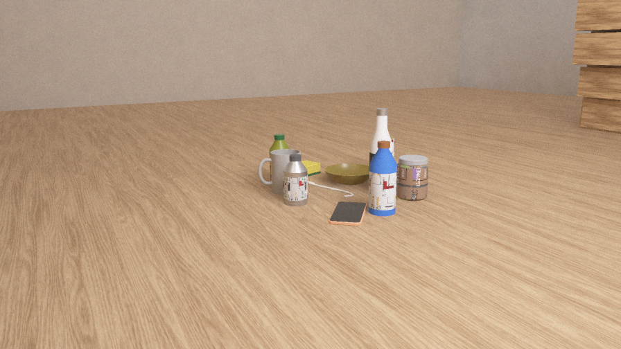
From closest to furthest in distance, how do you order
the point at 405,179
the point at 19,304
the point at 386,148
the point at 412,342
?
the point at 412,342 → the point at 19,304 → the point at 386,148 → the point at 405,179

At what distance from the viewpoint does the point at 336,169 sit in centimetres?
151.7

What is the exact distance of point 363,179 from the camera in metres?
1.411

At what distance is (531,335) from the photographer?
68.1 cm

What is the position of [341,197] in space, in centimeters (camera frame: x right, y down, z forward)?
(8.2, 6.0, 132.3)

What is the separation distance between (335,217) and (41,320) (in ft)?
2.043

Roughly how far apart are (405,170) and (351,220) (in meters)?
0.240

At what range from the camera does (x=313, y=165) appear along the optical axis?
1.546 m

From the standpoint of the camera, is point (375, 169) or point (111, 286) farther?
point (375, 169)

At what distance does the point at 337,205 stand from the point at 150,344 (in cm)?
64.5

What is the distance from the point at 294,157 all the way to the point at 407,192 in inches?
12.01

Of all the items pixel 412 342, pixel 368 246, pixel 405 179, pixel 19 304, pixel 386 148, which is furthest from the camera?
pixel 405 179

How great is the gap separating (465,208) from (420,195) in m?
0.116

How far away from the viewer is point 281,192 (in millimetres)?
1341

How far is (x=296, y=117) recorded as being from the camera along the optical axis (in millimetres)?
2870

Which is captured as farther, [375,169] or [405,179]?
[405,179]

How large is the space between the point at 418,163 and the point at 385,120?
142mm

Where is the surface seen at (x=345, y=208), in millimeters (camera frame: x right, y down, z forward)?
(85, 83, 1199)

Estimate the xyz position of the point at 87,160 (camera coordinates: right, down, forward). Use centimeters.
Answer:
(-80.0, -4.9, 177.6)

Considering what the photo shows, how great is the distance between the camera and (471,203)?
1.256 metres

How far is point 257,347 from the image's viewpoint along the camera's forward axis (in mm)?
658

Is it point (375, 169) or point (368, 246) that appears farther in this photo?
point (375, 169)

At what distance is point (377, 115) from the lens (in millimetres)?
1295
